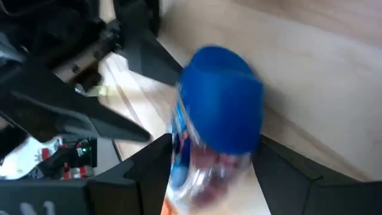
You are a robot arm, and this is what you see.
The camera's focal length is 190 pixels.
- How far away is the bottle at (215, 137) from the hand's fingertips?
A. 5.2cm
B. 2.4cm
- B
